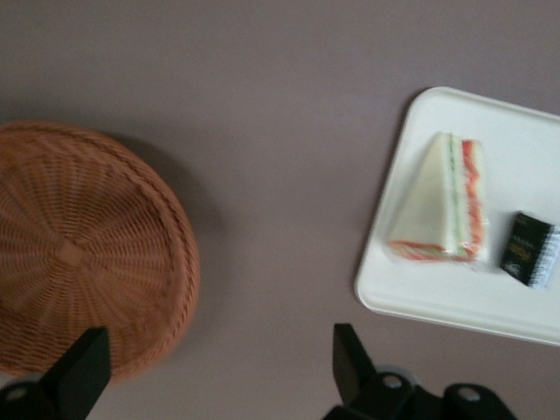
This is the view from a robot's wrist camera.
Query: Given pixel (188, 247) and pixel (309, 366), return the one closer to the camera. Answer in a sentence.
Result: It looks like pixel (188, 247) is nearer.
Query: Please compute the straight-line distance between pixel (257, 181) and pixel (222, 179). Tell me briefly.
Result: approx 4.0 cm
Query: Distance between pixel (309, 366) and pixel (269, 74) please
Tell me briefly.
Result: About 36.0 cm apart.
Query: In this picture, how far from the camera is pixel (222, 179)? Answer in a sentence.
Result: It's roughly 42.5 cm from the lens.
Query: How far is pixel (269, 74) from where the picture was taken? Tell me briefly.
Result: Estimated at 39.8 cm.
